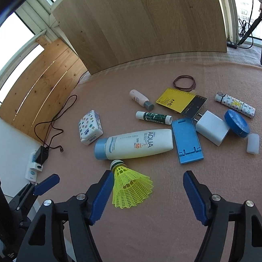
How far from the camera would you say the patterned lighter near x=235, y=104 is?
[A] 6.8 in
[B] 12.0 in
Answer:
A
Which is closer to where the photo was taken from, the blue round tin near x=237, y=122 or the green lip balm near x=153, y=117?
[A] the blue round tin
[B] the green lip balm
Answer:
A
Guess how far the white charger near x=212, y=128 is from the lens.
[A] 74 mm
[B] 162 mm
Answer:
B
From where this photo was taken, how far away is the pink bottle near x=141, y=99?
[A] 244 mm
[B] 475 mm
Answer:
A
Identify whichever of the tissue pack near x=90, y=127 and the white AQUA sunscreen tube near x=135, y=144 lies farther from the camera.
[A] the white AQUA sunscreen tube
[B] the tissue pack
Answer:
B
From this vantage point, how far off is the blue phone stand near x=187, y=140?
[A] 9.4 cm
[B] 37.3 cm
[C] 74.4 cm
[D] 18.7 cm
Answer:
D
